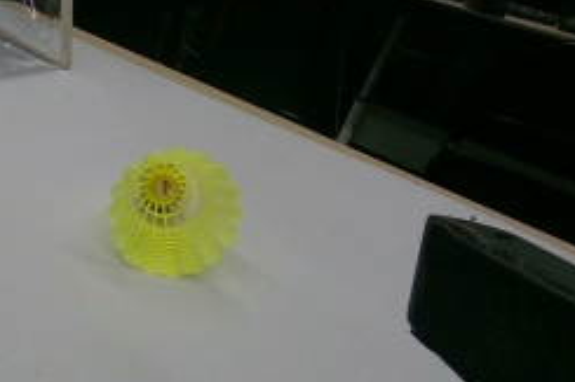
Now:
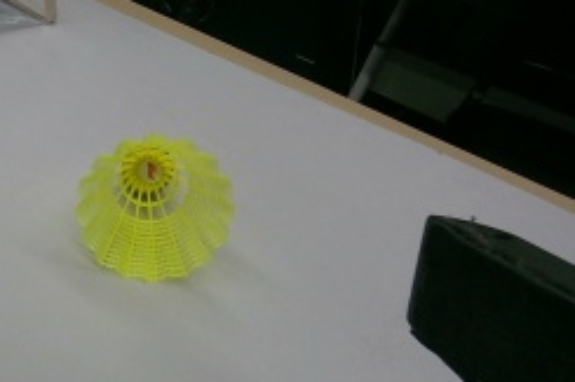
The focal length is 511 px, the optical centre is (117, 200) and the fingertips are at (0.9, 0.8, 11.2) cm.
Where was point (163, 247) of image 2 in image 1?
[178, 249]
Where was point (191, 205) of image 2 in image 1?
[202, 213]
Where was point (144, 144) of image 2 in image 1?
[163, 159]
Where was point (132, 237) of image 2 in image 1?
[151, 241]
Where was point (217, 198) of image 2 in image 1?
[225, 205]
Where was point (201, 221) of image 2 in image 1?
[212, 226]
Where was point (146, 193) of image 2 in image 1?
[161, 206]
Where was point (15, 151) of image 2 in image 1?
[43, 170]
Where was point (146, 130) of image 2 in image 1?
[165, 146]
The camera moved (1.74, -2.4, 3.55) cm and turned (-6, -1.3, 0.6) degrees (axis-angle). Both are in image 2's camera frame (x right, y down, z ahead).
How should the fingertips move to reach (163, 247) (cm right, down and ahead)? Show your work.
Same point in image 1: (178, 249)
Lens distortion: small
Corrected for the turn = (178, 249) rotated by (6, 1.3, -0.6) degrees = (190, 195)
Shift in y = 195 - 247 = -52 px
Pixels from centre = 195 - 200 = -5 px
Depth = (focal length * move down - pixels from centre * move ahead) / shift = (511 * (-2.4) - (-5) * 3.55) / (-52) = (-1226.4 - (-17.75)) / (-52) = -1208.65 / (-52) = 23.2 cm
Right of the camera = (x - centre x) * depth / focal length = (163 - 117) * 23.2 / 511 = 2.1 cm
Down from the camera = (y - centre y) * depth / focal length = (247 - 200) * 23.2 / 511 = 2.1 cm
From the fingertips = (right, down, depth) - fingertips = (2.1, 2.1, 23.2) - (0.9, 0.8, 11.2) = (1.2, 1.3, 12.0) cm
Would the fingertips close on that exact spot? no
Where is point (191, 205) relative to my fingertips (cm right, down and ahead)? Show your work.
Same point in image 1: (202, 213)
Lens distortion: small
Corrected for the turn = (202, 213) rotated by (6, 1.3, -0.6) degrees = (214, 158)
Shift in y = 158 - 205 = -47 px
Pixels from centre = 158 - 200 = -42 px
Depth = (focal length * move down - pixels from centre * move ahead) / shift = (511 * (-2.4) - (-42) * 3.55) / (-47) = (-1226.4 - (-149.1)) / (-47) = -1077.3 / (-47) = 22.9 cm
Right of the camera = (x - centre x) * depth / focal length = (191 - 117) * 22.9 / 511 = 3.3 cm
Down from the camera = (y - centre y) * depth / focal length = (205 - 200) * 22.9 / 511 = 0.2 cm
From the fingertips = (right, down, depth) - fingertips = (3.3, 0.2, 22.9) - (0.9, 0.8, 11.2) = (2.4, -0.6, 11.7) cm
Would the fingertips close on that exact spot? no
